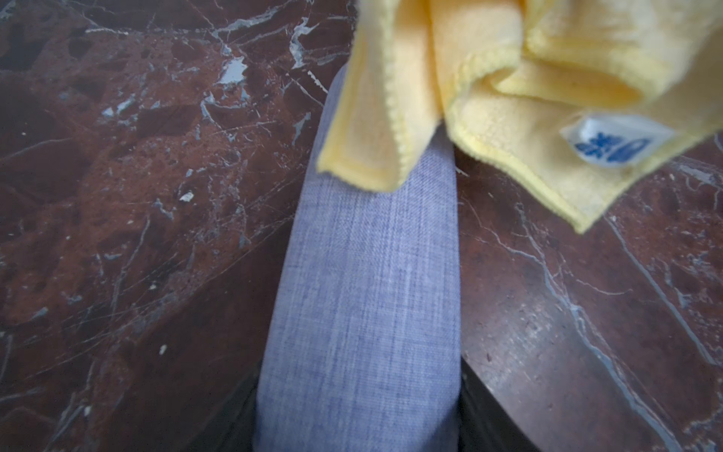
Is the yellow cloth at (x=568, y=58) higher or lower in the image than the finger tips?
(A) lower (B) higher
B
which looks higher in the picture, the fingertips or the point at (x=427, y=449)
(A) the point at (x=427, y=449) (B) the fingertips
B
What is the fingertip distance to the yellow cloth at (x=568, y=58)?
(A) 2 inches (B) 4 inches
B
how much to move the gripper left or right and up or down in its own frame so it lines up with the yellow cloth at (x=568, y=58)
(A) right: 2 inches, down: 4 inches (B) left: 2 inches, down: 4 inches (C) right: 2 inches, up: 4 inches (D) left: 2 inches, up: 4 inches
C
